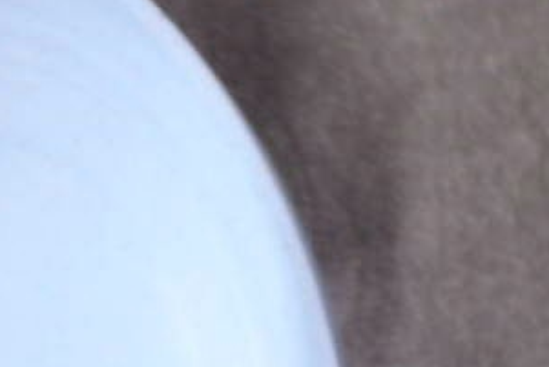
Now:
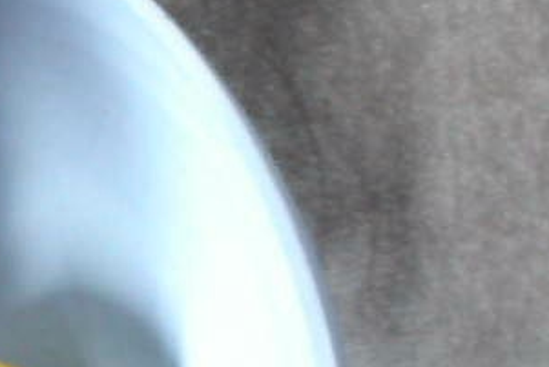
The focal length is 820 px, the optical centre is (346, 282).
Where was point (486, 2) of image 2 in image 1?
[472, 63]
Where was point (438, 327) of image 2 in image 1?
[421, 357]
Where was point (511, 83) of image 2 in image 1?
[493, 135]
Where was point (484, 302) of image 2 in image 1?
[464, 334]
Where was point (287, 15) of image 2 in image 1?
[289, 68]
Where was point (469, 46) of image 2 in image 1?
[456, 101]
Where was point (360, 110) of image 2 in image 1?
[354, 155]
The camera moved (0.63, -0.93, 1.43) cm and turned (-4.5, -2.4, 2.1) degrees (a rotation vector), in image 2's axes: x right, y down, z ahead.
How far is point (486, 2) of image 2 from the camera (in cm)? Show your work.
In image 1: (472, 63)
Lens distortion: small
With the camera's turn undone = (472, 63) rotated by (4.5, 2.4, -2.1) degrees = (501, -15)
Parallax in y = -15 − 2 = -17 px
Pixels from centre = -15 − 282 = -297 px
Depth = (focal length × move down − pixels from centre × move ahead) ÷ parallax = (820 × (-0.93) − (-297) × 1.43) ÷ (-17) = (-762.6 − (-424.71)) ÷ (-17) = -337.89 ÷ (-17) = 19.9 cm
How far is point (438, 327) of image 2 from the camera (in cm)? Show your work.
In image 1: (421, 357)
Lens distortion: small
With the camera's turn undone = (421, 357) rotated by (4.5, 2.4, -2.1) degrees = (457, 289)
Parallax in y = 289 − 327 = -38 px
Pixels from centre = 289 − 282 = 7 px
Depth = (focal length × move down − pixels from centre × move ahead) ÷ parallax = (820 × (-0.93) − 7 × 1.43) ÷ (-38) = (-762.6 − 10.01) ÷ (-38) = -772.61 ÷ (-38) = 20.3 cm
